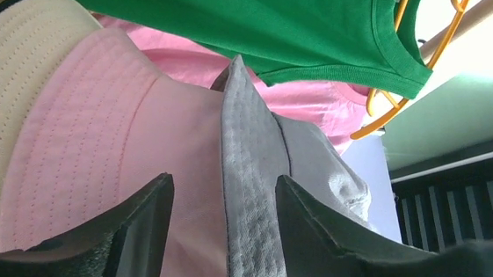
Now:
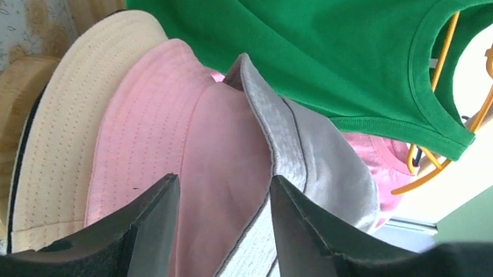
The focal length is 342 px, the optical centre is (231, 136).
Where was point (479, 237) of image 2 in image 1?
[420, 130]
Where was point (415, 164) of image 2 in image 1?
[373, 105]
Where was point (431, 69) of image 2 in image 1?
[395, 6]
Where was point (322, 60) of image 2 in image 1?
[277, 4]
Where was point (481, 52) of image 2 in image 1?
out of view
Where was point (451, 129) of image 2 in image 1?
[411, 70]
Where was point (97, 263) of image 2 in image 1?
on the gripper
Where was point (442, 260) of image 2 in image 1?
on the gripper
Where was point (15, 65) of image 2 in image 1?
out of view
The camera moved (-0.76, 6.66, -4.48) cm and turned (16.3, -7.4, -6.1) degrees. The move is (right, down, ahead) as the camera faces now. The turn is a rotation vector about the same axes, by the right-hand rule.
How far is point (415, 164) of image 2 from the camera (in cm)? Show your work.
Match in image 1: (373, 105)
Lens distortion: small
With the camera's turn undone = (373, 105) rotated by (-16.3, 7.4, 6.1) degrees = (429, 224)
Disparity in y = 224 − 164 = 60 px
Pixels from centre = 224 − 136 = 88 px
Depth = (focal length × move down − pixels from centre × move ahead) / disparity = (342 × 6.66 − 88 × (-4.48)) / 60 = (2277.72 − (-394.24)) / 60 = 2671.96 / 60 = 44.5 cm
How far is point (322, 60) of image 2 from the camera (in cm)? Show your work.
Match in image 1: (277, 4)
Lens distortion: small
With the camera's turn undone = (277, 4) rotated by (-16.3, 7.4, 6.1) degrees = (327, 113)
Disparity in y = 113 − 60 = 53 px
Pixels from centre = 113 − 136 = -23 px
Depth = (focal length × move down − pixels from centre × move ahead) / disparity = (342 × 6.66 − (-23) × (-4.48)) / 53 = (2277.72 − 103.04) / 53 = 2174.68 / 53 = 41.0 cm
